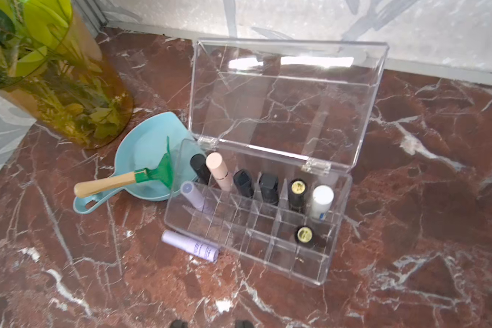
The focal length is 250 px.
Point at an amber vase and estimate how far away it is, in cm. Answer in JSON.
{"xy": [73, 92], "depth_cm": 40.1}
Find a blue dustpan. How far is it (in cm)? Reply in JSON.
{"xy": [142, 148], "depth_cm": 43.5}
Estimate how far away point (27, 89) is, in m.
0.356
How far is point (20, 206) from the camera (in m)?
0.478
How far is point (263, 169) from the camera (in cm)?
27.5
